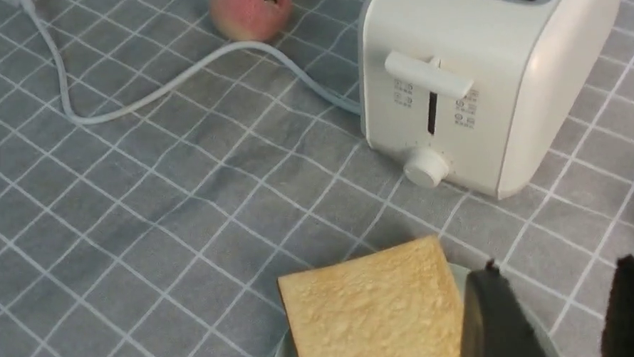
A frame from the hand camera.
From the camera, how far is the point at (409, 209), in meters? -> The depth is 0.500m.
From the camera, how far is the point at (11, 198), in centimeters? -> About 56.1cm from the camera.
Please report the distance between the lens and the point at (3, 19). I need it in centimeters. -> 71.1cm from the camera.
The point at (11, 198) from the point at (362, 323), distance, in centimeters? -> The distance is about 33.7cm.
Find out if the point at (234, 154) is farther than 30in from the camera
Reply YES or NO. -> NO.
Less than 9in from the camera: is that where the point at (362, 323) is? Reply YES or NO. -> NO.
